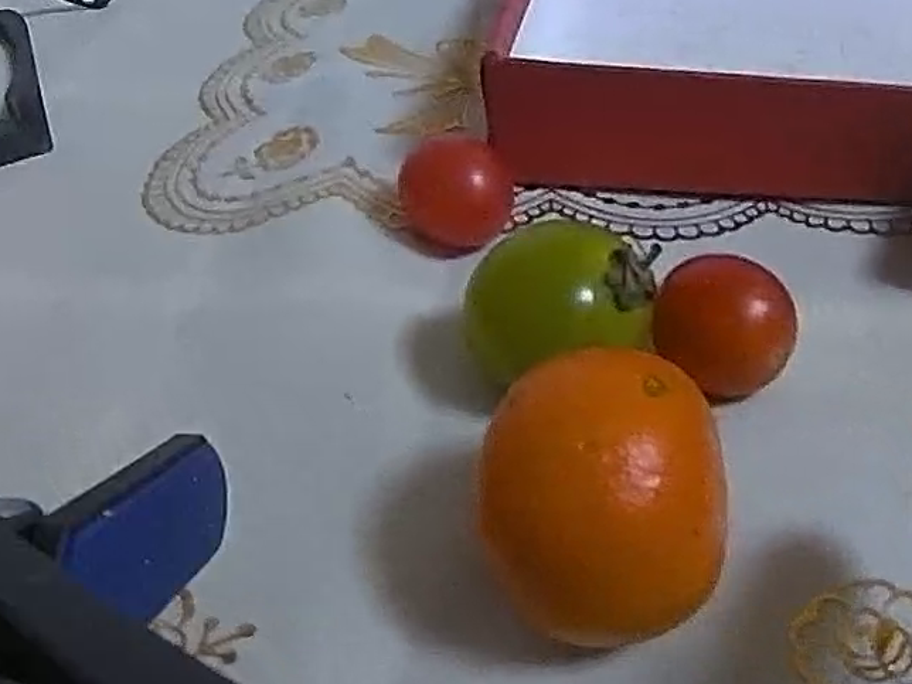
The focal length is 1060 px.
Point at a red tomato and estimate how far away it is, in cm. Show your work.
Position in the image: (722, 323)
Endpoints: (670, 273), (781, 371)
Apparent size = √((781 − 670)² + (371 − 273)²) = 148 px
Real size ≈ 2.8 cm
Depth = focal length × real size ÷ apparent size = 1060 × 2.8 ÷ 148 = 20.1 cm
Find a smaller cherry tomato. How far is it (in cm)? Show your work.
Position in the image: (453, 193)
Endpoints: (399, 203), (513, 183)
Apparent size = √((513 − 399)² + (203 − 183)²) = 116 px
Real size ≈ 2.7 cm
Depth = focal length × real size ÷ apparent size = 1060 × 2.7 ÷ 116 = 24.7 cm
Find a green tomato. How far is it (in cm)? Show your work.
Position in the image: (557, 299)
Endpoints: (463, 321), (648, 269)
Apparent size = √((648 − 463)² + (321 − 269)²) = 192 px
Real size ≈ 3.5 cm
Depth = focal length × real size ÷ apparent size = 1060 × 3.5 ÷ 192 = 19.3 cm
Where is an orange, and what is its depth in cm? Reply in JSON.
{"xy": [602, 497], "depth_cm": 13.3}
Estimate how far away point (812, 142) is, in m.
0.249
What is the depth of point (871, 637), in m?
0.153
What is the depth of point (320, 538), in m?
0.171
